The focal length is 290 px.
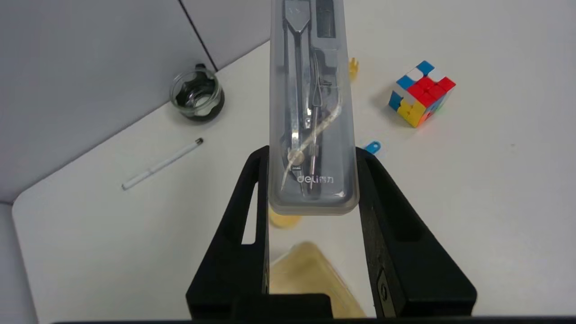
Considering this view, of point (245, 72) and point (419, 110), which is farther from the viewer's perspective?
point (245, 72)

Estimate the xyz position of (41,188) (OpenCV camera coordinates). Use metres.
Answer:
(-0.413, 0.042, 0.482)

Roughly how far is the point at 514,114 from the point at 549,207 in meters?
0.14

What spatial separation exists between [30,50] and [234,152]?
270mm

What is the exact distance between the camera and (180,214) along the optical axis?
0.43m

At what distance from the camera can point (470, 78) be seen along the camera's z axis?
443 millimetres

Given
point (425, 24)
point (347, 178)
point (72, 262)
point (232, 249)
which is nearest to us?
point (232, 249)

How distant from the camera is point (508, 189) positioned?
1.225 ft

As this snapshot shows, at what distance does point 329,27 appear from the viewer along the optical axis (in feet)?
0.32

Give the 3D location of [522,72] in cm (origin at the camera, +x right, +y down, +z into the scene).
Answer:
(35.5, -13.9, 43.4)

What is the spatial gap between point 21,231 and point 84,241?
11.9 centimetres

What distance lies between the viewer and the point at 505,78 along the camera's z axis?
43.4 centimetres

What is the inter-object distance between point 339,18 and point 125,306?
1.482 ft

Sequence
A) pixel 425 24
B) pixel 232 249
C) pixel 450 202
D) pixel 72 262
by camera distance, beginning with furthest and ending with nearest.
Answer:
1. pixel 425 24
2. pixel 72 262
3. pixel 450 202
4. pixel 232 249

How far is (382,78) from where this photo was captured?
0.47 m

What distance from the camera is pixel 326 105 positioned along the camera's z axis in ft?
0.30

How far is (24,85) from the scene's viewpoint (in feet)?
1.15

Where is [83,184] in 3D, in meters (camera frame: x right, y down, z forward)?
(-0.338, 0.034, 0.475)

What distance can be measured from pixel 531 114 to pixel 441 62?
0.15 m

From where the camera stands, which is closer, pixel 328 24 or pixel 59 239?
pixel 328 24

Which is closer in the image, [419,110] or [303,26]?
[303,26]

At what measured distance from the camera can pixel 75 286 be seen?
16.28 inches

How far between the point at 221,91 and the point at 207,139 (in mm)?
82
